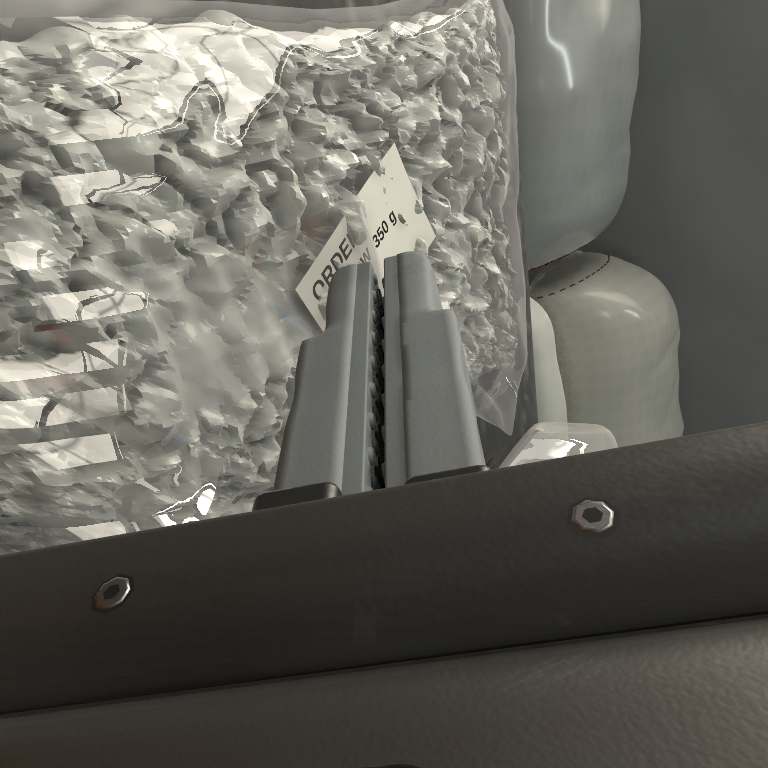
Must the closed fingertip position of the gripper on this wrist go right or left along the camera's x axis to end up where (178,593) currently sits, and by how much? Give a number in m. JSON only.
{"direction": "left", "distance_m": 0.022}

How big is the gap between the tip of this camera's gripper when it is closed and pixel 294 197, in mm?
185

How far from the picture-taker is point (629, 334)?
0.853 m

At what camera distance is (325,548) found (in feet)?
0.209

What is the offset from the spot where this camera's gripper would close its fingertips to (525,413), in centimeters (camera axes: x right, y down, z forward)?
(16.2, 5.6, 55.8)

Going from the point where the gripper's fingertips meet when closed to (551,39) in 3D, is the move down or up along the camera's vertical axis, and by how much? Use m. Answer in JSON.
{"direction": "up", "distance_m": 0.351}

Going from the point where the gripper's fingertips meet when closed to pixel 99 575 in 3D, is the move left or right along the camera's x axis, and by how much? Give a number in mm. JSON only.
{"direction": "left", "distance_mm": 33}

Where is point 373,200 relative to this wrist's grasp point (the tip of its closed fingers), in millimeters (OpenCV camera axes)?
(-7, -90, 225)

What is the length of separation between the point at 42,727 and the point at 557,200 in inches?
30.19

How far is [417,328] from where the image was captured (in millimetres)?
115

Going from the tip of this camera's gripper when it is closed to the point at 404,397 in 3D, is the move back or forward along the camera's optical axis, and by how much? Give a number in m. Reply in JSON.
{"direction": "back", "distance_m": 0.051}

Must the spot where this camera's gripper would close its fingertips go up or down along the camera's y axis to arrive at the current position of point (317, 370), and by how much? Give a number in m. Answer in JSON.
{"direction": "down", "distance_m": 0.020}

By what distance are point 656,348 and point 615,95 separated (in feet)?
1.112

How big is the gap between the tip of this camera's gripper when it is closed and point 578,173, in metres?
0.670

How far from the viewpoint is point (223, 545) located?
0.068 metres

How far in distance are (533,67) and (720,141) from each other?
16.63 inches

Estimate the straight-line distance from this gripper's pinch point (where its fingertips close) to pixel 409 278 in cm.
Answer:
2.0

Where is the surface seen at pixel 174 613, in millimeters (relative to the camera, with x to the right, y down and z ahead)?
(-21, 23, 62)

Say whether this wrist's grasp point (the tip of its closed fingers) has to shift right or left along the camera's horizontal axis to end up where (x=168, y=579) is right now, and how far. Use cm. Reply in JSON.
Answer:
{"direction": "left", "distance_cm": 2.4}

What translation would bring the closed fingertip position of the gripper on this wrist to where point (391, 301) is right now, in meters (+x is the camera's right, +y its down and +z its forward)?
(0.001, 0.005, -0.024)
